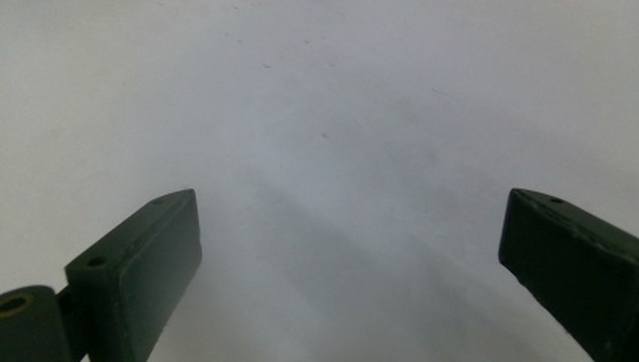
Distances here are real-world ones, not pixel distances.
Estimate the distance that separates point (513, 116) and point (505, 300). No need to be exact.
Approximately 3 inches.
point (505, 300) vs point (608, 346), which is further away
Point (505, 300).
What's the depth to point (513, 116)? No need to be exact.
Approximately 6 inches.
Please determine how far apart point (339, 328) and point (577, 331) are. No need to be exact.
Approximately 3 inches.
Depth reading at point (339, 328)? No need to be exact.
Approximately 5 inches.
